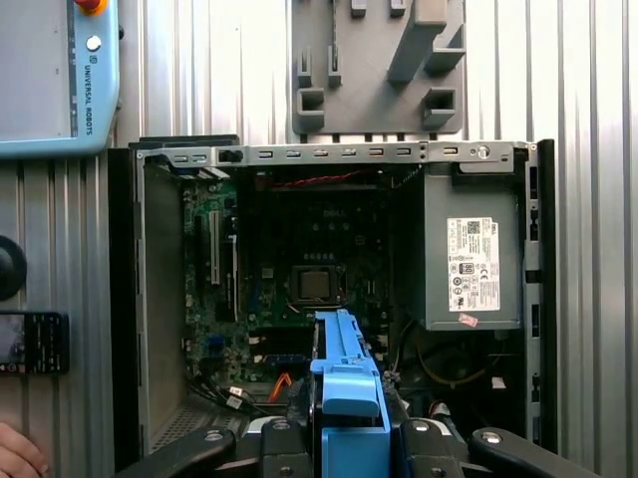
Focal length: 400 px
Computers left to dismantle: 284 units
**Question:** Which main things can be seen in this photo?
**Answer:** An open computer case, a blue and black gripper, part of a light blue Universal Robots device, a small black device and some fingers are in view.

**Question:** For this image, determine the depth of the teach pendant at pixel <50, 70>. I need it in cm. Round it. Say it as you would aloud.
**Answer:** Forty-five centimetres

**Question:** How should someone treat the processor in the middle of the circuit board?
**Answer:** Gently, without touching its contacts.

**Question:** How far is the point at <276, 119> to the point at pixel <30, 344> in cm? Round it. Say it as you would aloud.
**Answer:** Forty-one centimetres

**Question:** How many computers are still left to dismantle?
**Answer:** 284 units

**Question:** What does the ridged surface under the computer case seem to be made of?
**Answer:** It seems to be made of bare, silvery metal.

